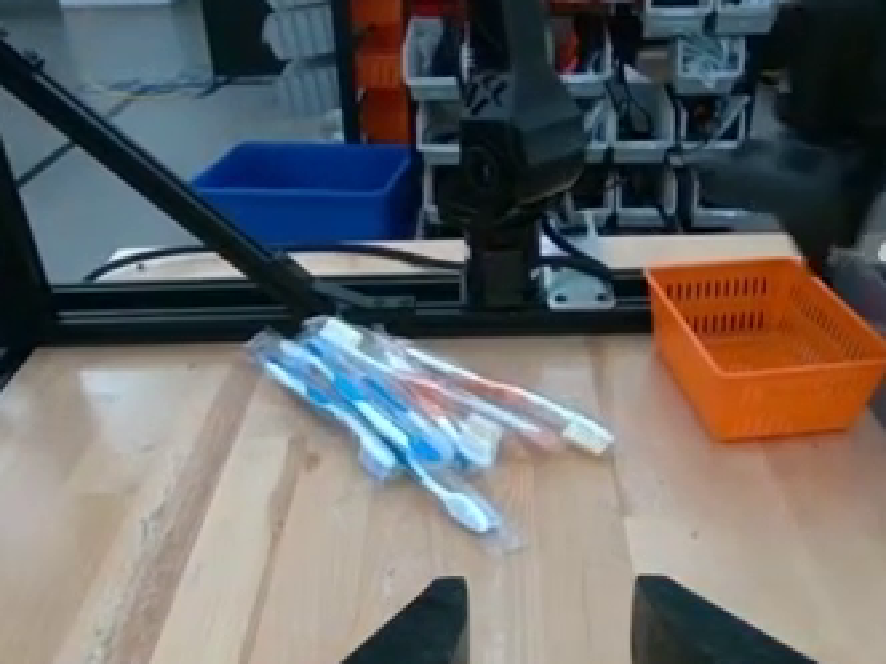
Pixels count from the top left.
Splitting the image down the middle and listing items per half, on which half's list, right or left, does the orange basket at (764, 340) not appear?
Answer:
left
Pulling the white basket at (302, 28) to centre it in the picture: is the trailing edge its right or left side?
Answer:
left
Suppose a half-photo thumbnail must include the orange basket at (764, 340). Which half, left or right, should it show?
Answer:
right
